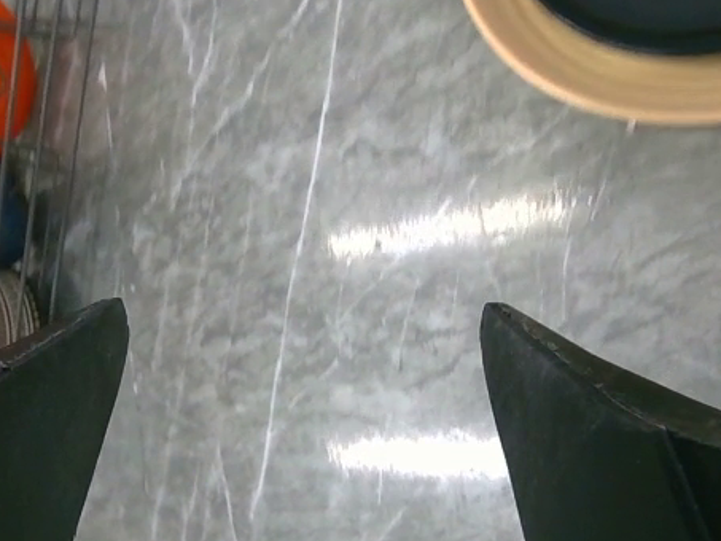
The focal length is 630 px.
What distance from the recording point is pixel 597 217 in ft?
0.869

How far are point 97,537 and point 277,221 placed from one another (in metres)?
0.290

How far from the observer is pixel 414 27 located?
0.307 metres

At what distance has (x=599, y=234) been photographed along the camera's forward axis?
0.869 feet

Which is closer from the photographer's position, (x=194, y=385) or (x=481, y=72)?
(x=481, y=72)

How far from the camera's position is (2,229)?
0.447 meters

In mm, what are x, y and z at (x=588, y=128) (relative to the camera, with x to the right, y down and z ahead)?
(95, -60, 265)

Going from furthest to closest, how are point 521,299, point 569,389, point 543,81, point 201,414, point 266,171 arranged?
1. point 201,414
2. point 266,171
3. point 521,299
4. point 543,81
5. point 569,389

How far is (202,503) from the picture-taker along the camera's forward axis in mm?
399

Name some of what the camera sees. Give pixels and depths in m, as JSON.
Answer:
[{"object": "grey marbled tabletop", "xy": [358, 384], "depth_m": 0.331}, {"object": "large round tan-rimmed plate", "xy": [565, 66], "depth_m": 0.251}]

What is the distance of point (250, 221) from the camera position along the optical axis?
37.0cm

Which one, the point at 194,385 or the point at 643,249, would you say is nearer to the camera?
the point at 643,249

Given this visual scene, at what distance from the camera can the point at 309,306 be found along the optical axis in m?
0.347

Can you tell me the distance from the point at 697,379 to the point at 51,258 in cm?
44.8

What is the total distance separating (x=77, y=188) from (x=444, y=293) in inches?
12.40

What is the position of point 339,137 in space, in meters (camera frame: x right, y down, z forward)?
(-0.011, -0.072, 0.333)

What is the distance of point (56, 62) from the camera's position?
48.0 centimetres

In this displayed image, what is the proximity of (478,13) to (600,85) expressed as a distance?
58 millimetres
